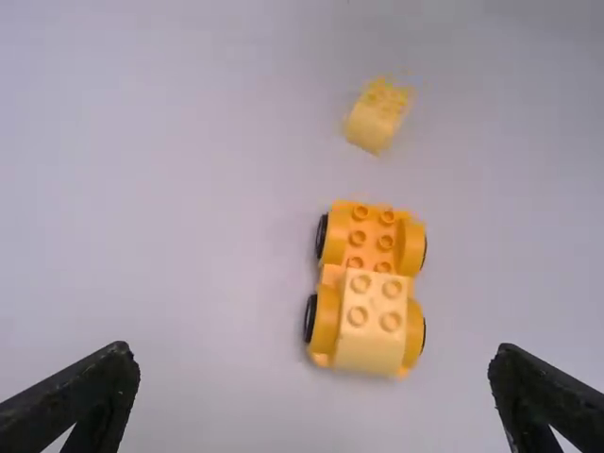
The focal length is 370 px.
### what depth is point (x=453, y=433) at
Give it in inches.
roughly 7.7 inches

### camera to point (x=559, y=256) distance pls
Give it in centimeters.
roughly 24.6 centimeters

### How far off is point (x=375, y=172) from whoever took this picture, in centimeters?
roughly 25.4 centimeters

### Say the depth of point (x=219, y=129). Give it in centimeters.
roughly 25.3 centimeters

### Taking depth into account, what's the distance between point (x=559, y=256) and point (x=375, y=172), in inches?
roughly 5.4 inches

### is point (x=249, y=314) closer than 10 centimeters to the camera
no

